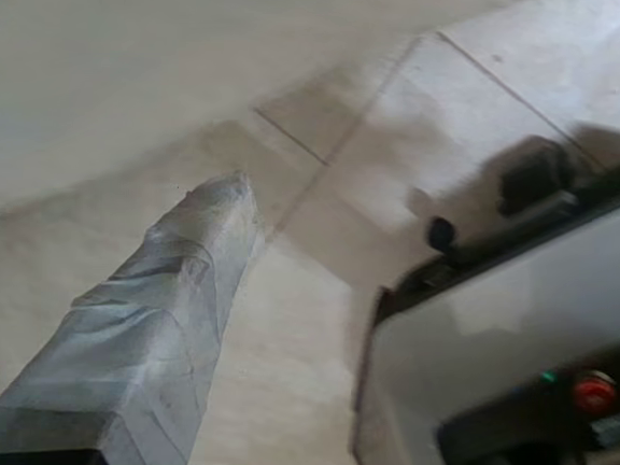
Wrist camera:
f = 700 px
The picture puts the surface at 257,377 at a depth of 35.6 inches.
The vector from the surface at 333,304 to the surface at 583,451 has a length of 14.6 inches.
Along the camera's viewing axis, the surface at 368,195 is 28.8 inches out.
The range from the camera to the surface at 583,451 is 19.6 inches.
